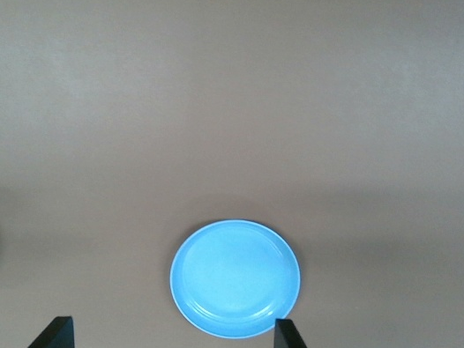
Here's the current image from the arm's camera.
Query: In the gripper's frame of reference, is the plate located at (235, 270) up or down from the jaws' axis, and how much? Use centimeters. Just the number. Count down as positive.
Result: 9.0
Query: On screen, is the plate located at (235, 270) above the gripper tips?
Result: yes
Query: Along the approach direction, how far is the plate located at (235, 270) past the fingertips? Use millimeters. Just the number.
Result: 360
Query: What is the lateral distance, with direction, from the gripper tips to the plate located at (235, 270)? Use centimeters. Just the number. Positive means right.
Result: 7.1
